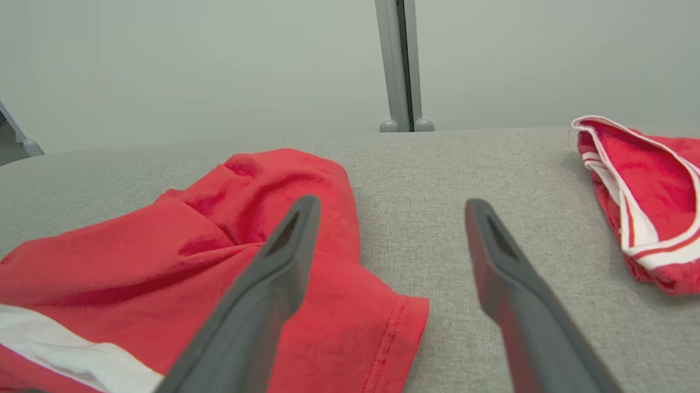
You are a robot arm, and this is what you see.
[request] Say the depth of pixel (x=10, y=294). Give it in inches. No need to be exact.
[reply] Approximately 10 in.
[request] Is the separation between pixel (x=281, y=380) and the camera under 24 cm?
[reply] yes
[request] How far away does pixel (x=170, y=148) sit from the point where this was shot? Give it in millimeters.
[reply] Roughly 530 mm.
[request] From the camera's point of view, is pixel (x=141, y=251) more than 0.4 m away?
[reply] no
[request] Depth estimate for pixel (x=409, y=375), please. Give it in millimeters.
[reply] That's 198 mm.
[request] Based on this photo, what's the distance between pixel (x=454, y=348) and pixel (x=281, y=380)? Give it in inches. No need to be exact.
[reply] Estimated: 4 in.
